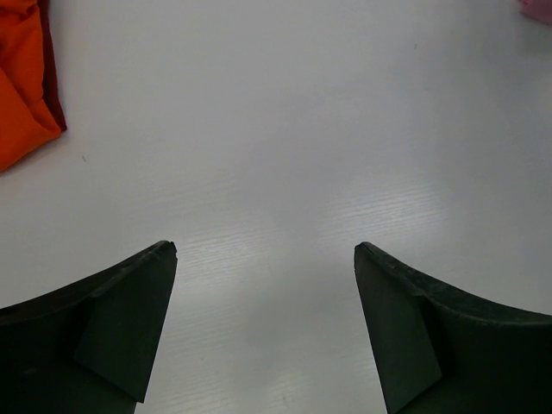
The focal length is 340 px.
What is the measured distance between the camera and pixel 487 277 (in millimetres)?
319

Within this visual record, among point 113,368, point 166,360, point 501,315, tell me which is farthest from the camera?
point 166,360

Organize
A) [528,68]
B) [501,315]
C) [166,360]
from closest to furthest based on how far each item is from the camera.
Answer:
[501,315], [166,360], [528,68]

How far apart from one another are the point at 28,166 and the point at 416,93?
402 millimetres

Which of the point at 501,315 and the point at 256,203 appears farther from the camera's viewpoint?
the point at 256,203

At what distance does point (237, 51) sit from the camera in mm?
355

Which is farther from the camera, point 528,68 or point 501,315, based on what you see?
point 528,68

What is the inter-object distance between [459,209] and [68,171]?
38.9 centimetres

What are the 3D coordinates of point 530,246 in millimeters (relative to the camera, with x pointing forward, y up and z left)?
(325, -33, -245)

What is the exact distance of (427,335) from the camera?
0.079 m

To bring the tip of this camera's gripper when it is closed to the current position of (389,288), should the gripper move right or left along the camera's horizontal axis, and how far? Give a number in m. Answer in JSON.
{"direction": "right", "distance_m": 0.041}

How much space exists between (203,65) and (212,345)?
11.02 inches

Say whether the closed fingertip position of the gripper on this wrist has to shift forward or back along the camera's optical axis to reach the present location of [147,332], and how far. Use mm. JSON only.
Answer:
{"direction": "back", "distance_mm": 30}

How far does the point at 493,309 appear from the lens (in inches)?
2.98

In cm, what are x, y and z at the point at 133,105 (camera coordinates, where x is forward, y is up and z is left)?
(34.4, 10.9, 14.9)

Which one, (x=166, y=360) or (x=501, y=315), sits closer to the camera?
(x=501, y=315)

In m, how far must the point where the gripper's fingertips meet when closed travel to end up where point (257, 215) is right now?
0.179

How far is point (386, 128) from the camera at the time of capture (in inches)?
13.52

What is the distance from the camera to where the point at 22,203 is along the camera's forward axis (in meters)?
0.326

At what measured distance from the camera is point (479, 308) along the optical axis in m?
0.076

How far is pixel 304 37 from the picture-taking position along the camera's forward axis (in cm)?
35.9

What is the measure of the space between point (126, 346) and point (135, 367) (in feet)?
0.038

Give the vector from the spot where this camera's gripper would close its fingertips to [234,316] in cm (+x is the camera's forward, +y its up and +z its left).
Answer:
(16.2, -8.0, 3.5)

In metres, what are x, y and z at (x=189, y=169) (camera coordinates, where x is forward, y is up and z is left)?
(0.334, 0.042, 0.088)

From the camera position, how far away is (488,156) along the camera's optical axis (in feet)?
1.115

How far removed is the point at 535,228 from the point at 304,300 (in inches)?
9.35

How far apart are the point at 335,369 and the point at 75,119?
1.159 feet
